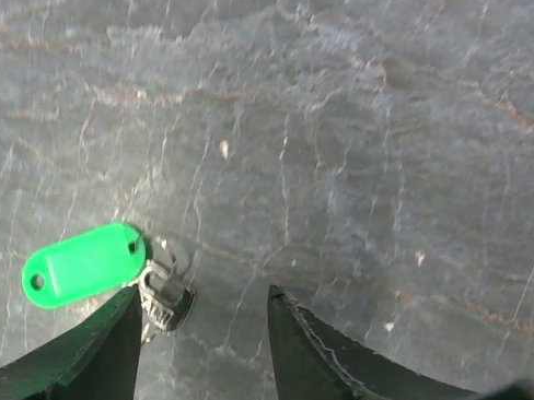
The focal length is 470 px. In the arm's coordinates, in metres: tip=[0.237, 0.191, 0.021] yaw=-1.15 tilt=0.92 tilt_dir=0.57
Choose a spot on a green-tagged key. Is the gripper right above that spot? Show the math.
Green-tagged key: at (96, 260)
Where the gripper would land: (211, 292)
Error right in the picture ≈ -0.040 m
Error up in the picture ≈ 0.010 m
Picture right, in the arm's axes = (cos(yaw), sin(yaw)) = (cos(-1.15), sin(-1.15)) = (0.408, -0.913)
Picture up, in the arm's axes = (-sin(yaw), cos(yaw)) = (0.913, 0.408)
Move = error right × picture right + error up × picture up = -0.040 × (0.408, -0.913) + 0.010 × (0.913, 0.408) = (-0.007, 0.041) m
Goal = tip + move = (0.237, 0.191) + (-0.007, 0.041) = (0.230, 0.232) m
Length of the move = √((-0.007)² + 0.041²) = 0.042 m
Lined up (within 0.02 m)? 0.042 ≥ 0.02, so no
